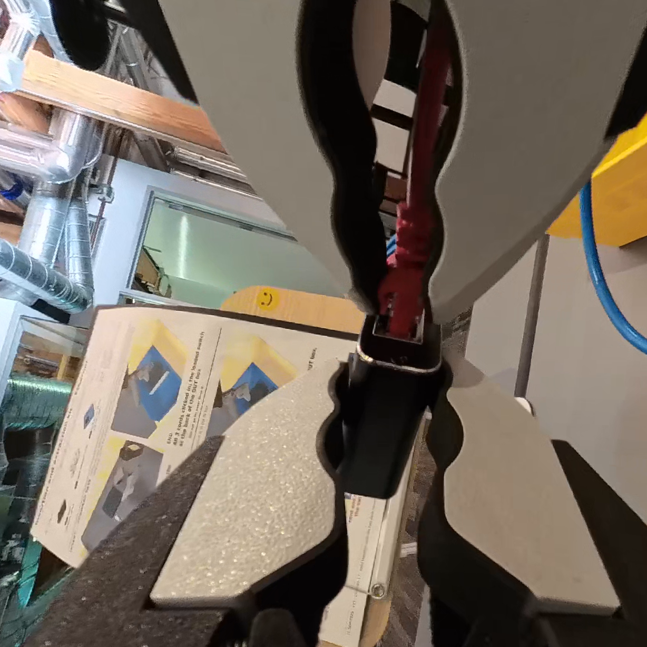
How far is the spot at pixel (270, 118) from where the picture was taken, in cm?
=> 7.8 centimetres
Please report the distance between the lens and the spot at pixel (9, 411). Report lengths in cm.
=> 355.7 centimetres
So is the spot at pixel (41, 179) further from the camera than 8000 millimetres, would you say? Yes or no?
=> No
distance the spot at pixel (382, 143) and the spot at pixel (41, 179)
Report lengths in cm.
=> 332.5 centimetres
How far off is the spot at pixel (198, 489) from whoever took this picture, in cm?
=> 8.0 centimetres
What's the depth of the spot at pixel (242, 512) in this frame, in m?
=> 0.074 metres
